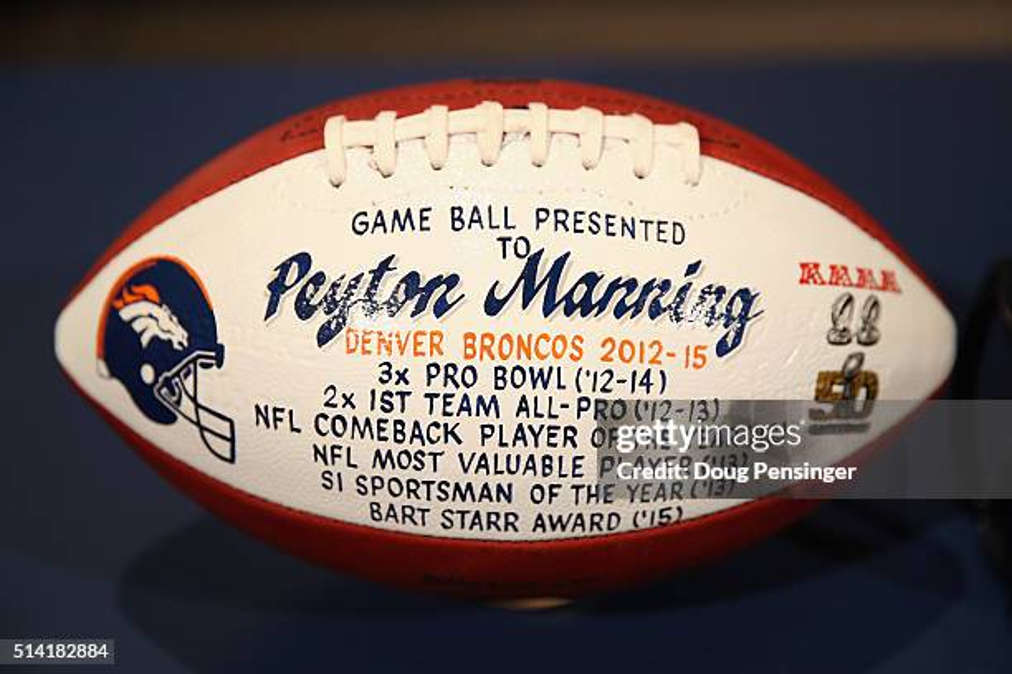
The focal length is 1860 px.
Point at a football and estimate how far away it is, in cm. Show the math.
Location: (485, 326)
Opposite edges: (62, 359), (941, 306)
Size in pixels = √((941 - 62)² + (359 - 306)²) = 881 px
Actual size ≈ 27.8 cm
Depth = focal length · actual size / size in pixels = 1860 · 27.8 / 881 = 58.7 cm
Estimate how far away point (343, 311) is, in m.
0.577
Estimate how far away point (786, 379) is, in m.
0.587
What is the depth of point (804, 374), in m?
0.589
